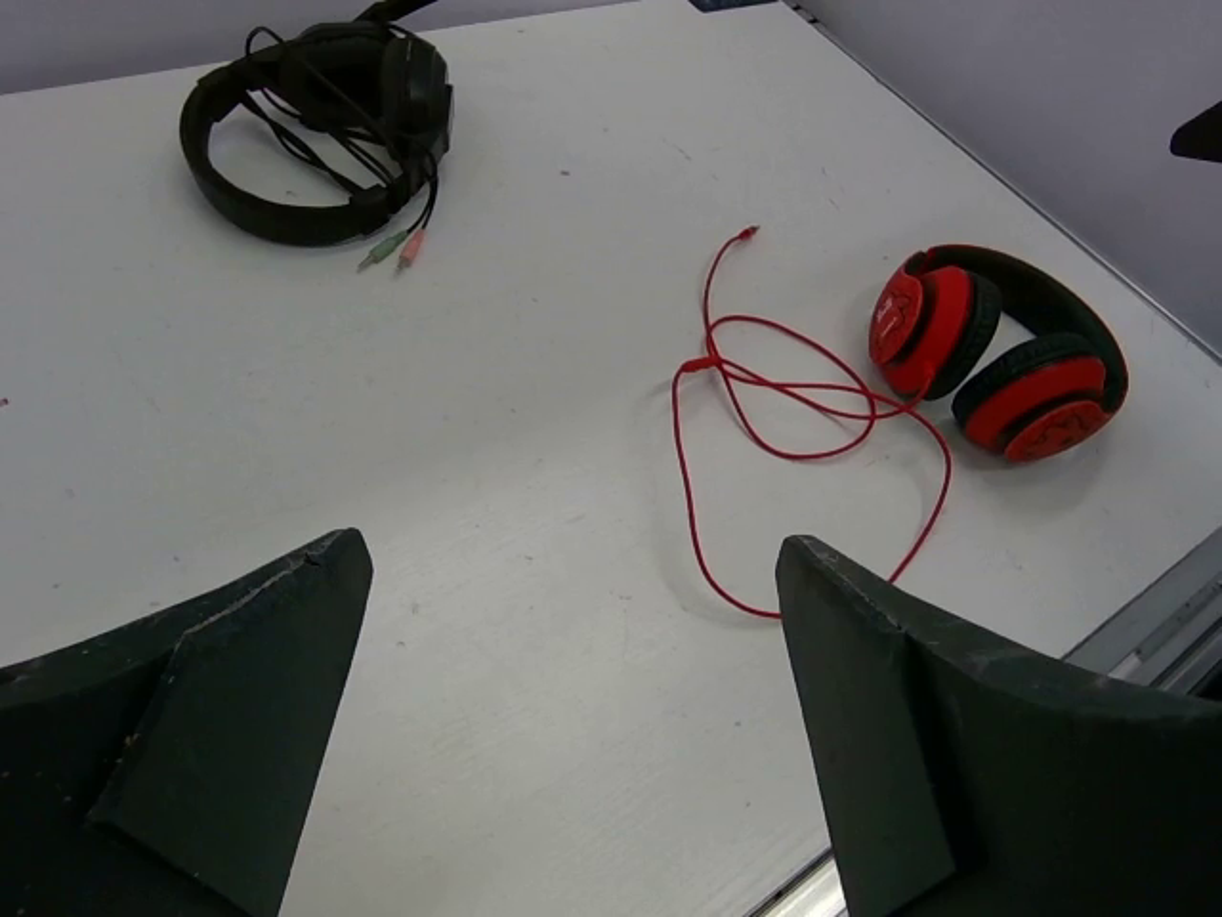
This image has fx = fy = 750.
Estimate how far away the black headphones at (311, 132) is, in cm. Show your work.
Physical size ≈ 18.0 cm
Endpoints: (188, 158), (451, 103)
Size in pixels = √((451 - 188)² + (158 - 103)²) = 269 px
Depth = focal length · physical size / size in pixels = 750 · 18.0 / 269 = 50.2 cm
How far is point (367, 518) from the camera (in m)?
0.411
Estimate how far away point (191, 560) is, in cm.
38.2
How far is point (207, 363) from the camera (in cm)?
44.7
